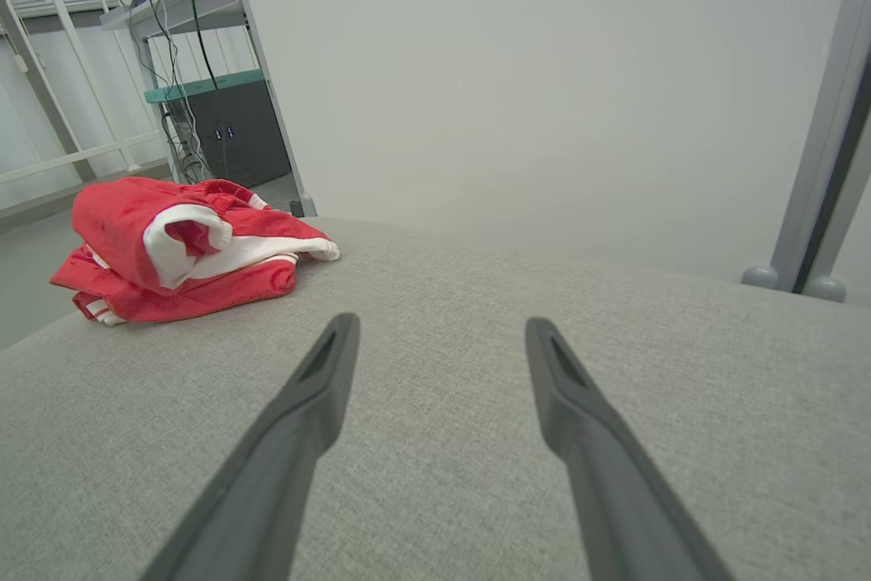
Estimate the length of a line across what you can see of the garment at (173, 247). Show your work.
Actual span ≈ 22.3 cm
Endpoints: (70, 254), (329, 237)
Span in pixels = √((329 - 70)² + (254 - 237)²) = 260 px
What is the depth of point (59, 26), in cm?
210.3
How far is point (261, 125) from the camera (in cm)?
194.5
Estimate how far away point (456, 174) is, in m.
0.760
